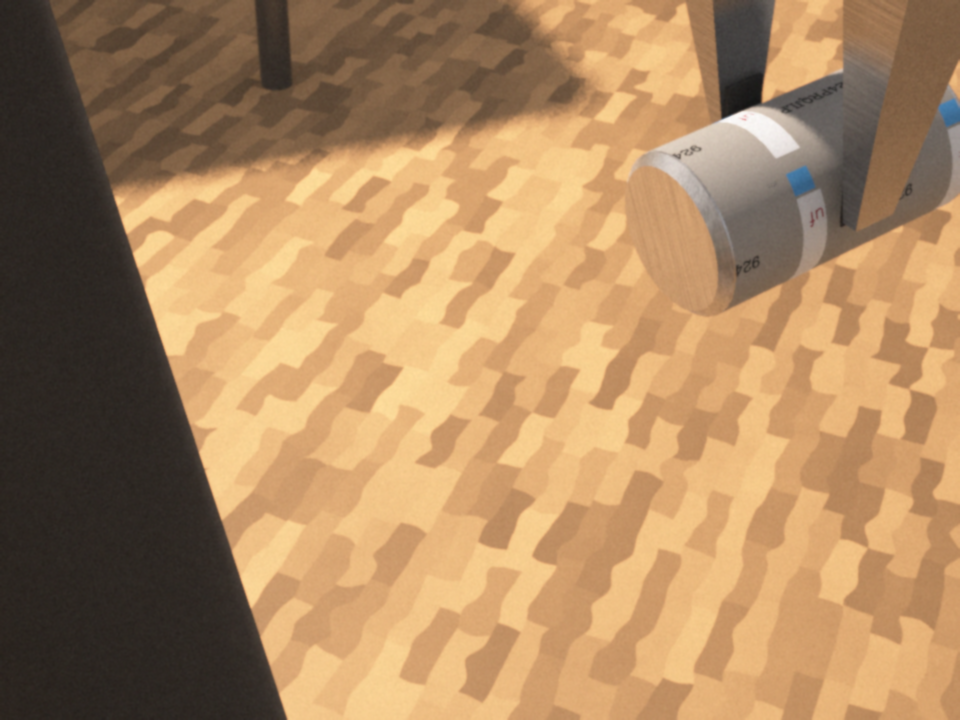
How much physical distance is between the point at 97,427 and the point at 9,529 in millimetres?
20

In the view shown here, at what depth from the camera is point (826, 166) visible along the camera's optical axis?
0.53 m

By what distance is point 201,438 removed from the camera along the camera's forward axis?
0.92m

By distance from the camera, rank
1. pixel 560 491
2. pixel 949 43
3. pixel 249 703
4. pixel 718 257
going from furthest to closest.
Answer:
pixel 560 491
pixel 718 257
pixel 949 43
pixel 249 703

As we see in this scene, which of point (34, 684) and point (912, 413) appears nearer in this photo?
point (34, 684)

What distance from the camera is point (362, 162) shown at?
3.871ft

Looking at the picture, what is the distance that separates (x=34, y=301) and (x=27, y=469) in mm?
29

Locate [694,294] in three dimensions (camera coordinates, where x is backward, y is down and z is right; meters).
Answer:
(-0.543, -0.024, 0.080)

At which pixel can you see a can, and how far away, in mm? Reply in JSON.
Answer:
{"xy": [767, 197], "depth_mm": 520}

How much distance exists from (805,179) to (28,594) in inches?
14.36

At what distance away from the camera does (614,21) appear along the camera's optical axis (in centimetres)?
139.4

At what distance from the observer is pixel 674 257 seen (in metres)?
0.55

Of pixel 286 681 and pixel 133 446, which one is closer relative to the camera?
pixel 133 446

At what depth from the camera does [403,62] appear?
131.8cm

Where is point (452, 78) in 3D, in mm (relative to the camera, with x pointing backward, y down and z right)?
(-1296, -250, -24)

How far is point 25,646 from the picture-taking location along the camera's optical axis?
23.9 centimetres

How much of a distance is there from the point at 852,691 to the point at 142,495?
2.006ft

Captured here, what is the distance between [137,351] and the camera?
226mm
